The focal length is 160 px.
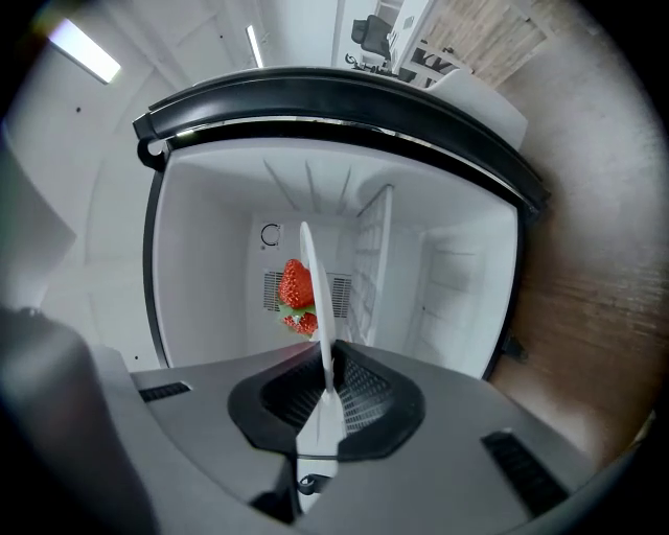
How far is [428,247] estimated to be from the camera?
1.065ft

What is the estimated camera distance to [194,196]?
0.149 meters

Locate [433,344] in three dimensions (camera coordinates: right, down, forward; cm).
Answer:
(19.5, 15.7, 26.4)

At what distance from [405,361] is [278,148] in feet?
0.588

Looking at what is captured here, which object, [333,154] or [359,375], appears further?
[333,154]

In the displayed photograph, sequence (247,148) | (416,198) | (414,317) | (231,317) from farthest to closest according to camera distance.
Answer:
(414,317) → (231,317) → (416,198) → (247,148)

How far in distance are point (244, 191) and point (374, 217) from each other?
184mm

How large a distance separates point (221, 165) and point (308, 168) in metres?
0.093

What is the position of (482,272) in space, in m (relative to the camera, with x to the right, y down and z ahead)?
(0.219, 0.011, 0.184)

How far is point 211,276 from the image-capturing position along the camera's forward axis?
21.3cm

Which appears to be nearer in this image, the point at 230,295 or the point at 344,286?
the point at 230,295

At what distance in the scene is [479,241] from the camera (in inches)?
7.47

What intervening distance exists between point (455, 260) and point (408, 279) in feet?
0.413

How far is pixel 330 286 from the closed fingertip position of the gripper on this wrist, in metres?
0.238

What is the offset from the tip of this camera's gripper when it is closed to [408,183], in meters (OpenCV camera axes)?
(0.084, -0.138, 0.039)

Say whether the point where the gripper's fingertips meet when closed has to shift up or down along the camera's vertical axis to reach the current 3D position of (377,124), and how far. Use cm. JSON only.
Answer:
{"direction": "up", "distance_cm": 16.7}

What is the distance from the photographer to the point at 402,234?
34.1cm

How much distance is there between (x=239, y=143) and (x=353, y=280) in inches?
10.97

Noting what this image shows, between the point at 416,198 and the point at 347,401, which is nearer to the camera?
the point at 347,401

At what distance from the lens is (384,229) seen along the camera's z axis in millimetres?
165

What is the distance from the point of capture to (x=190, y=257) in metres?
0.165

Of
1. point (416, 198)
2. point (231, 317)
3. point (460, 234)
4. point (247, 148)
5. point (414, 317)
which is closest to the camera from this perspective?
point (247, 148)

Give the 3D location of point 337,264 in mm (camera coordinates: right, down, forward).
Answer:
(6, 0, 342)

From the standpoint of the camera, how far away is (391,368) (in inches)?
2.67

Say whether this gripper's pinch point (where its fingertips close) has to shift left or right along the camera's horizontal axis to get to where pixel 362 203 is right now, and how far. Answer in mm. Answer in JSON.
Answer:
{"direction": "right", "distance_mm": 48}

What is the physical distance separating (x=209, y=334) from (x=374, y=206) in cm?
32.4

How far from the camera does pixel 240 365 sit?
6.3 cm
